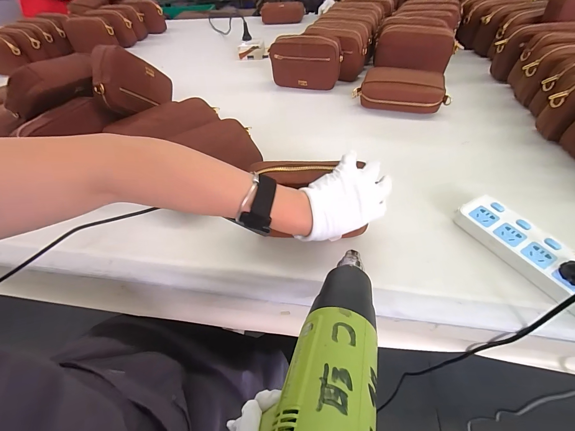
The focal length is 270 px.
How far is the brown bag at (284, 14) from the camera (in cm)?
123.8
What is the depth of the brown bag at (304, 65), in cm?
76.3
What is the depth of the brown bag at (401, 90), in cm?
67.2
